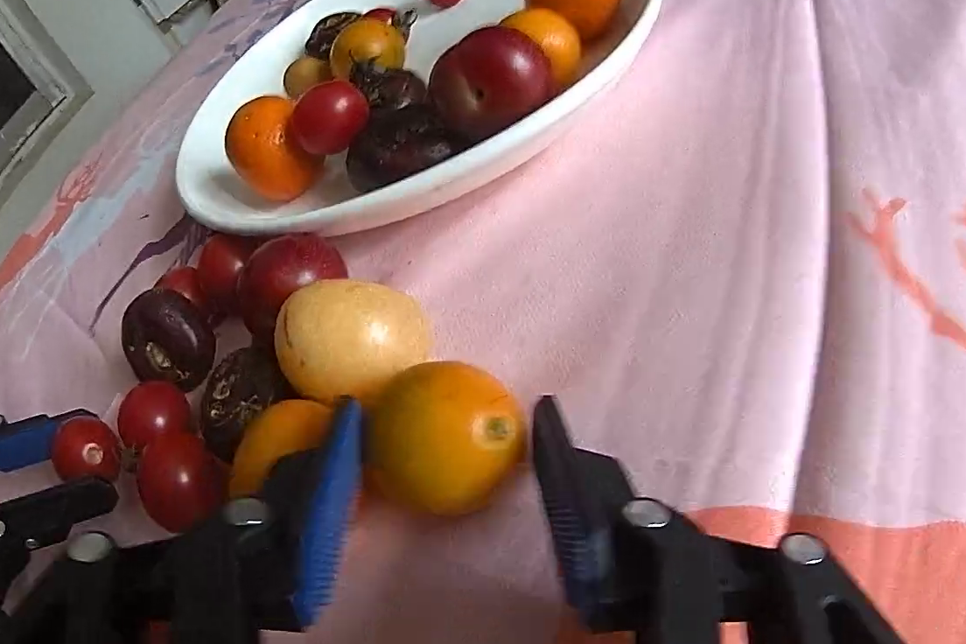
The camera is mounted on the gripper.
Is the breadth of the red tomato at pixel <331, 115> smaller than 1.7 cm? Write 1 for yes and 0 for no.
0
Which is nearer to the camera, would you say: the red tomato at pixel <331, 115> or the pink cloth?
pink cloth
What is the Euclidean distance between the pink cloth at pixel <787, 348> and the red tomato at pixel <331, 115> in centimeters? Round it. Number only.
17
